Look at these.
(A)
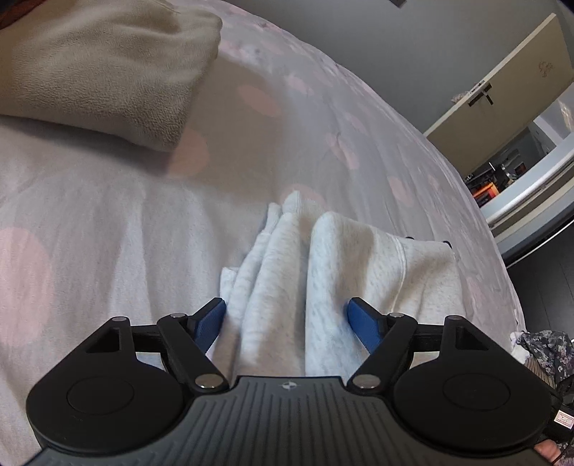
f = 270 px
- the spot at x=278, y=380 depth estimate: 61 millimetres
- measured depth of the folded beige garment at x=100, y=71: 137 millimetres
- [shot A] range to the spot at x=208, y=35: 236 millimetres
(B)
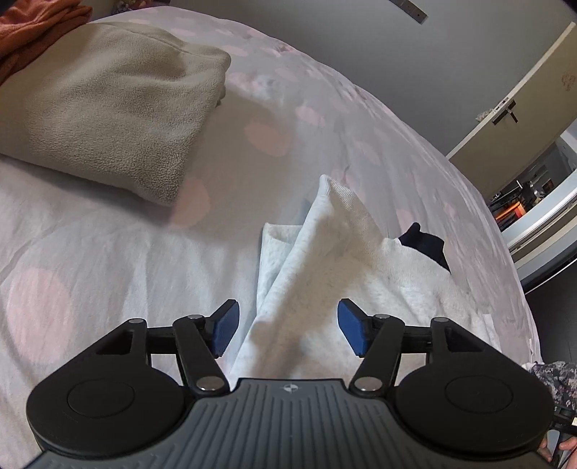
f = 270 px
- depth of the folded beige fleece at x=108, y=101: 193 millimetres
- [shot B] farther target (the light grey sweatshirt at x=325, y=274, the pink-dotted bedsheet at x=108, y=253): the light grey sweatshirt
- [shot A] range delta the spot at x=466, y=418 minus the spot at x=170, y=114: -127 millimetres
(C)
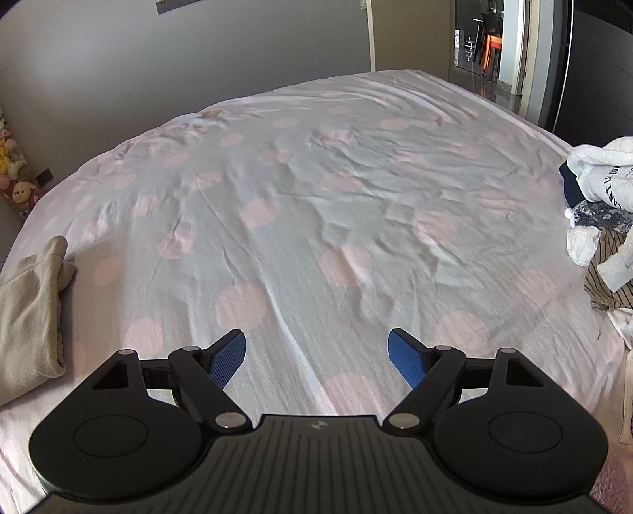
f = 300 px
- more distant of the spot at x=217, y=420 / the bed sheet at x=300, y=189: the bed sheet at x=300, y=189
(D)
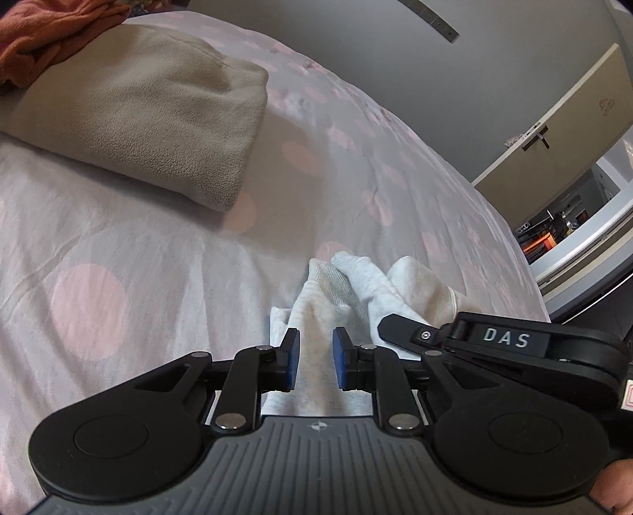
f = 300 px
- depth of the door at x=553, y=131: 1357 millimetres
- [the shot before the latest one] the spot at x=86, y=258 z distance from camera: 459 millimetres
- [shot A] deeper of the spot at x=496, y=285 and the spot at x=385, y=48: the spot at x=385, y=48
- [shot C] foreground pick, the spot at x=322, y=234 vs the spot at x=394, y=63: the spot at x=322, y=234
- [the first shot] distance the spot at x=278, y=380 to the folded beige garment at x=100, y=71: 230 millimetres
